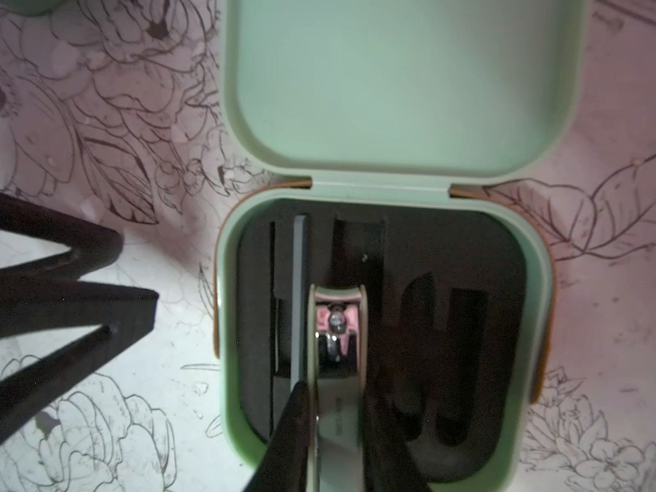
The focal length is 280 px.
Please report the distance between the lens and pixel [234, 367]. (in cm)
11.2 centimetres

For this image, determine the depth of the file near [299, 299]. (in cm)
9.8 centimetres

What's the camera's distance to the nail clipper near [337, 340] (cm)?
8.5 centimetres

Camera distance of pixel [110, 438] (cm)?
14.5 centimetres

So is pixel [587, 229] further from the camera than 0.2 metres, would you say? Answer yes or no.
No

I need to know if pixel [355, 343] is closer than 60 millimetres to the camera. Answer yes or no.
No

